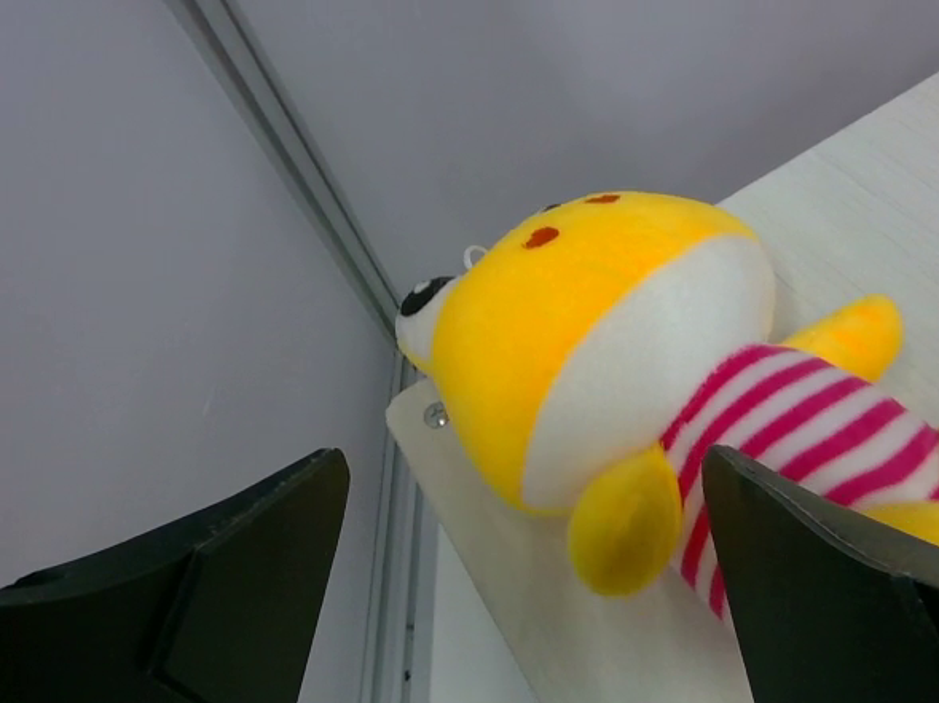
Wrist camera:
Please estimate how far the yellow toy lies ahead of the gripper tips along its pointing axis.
1.4 inches.
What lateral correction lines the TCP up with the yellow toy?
Right: 0.8 inches.
